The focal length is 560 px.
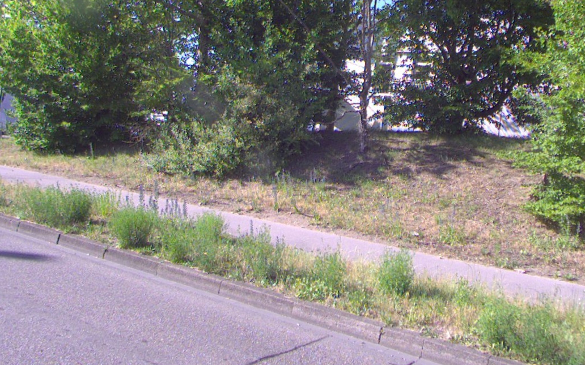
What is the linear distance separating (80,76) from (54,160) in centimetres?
256

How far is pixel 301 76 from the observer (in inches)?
607

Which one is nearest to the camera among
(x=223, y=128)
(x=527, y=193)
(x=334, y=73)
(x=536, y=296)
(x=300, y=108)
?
(x=536, y=296)

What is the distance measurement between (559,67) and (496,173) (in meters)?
2.61

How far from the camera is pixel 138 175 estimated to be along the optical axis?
14935mm

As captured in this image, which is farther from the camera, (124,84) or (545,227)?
(124,84)

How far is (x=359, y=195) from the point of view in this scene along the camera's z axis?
1219 cm

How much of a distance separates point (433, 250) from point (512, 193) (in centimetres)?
296

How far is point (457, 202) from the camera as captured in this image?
11.3 meters

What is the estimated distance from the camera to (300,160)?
14.6m

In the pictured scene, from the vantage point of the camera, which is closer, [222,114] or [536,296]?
[536,296]

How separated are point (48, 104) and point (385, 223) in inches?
450

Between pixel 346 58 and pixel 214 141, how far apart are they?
5976mm

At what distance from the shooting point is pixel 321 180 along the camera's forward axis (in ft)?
43.3

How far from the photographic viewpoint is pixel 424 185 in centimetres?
1213

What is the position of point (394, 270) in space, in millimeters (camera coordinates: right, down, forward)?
(1127, 934, 6131)

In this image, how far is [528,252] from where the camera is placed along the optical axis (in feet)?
29.8

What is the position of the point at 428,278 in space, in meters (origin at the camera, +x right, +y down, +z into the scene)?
(1.63, 1.11, 6.62)

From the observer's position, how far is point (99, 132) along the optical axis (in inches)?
745

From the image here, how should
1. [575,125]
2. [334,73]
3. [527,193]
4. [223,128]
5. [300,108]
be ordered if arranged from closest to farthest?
1. [575,125]
2. [527,193]
3. [223,128]
4. [300,108]
5. [334,73]

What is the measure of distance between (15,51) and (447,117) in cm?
1284

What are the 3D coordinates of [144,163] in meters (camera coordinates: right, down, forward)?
(-4.08, -0.52, 15.75)

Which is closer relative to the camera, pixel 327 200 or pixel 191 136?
pixel 327 200
